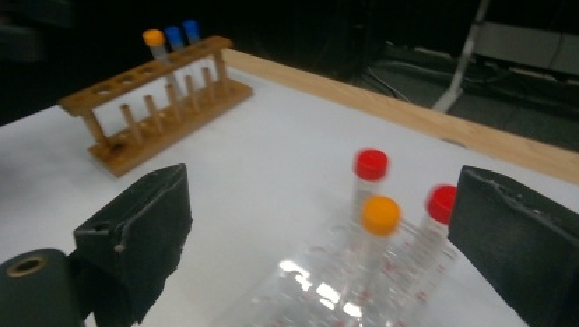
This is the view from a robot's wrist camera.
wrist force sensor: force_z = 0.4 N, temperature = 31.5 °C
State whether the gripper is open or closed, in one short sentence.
The gripper is open.
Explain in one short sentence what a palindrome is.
A palindrome is a word or phrase that reads the same forwards and backwards.
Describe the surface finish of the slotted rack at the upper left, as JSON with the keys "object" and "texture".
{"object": "rack", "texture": "brown, wood-like"}
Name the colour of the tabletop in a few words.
White
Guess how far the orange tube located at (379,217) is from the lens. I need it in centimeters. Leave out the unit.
16.1
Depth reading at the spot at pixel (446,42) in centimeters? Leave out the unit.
193.5
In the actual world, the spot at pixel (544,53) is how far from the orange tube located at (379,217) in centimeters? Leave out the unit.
163.7
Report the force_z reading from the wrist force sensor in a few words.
0.4 N
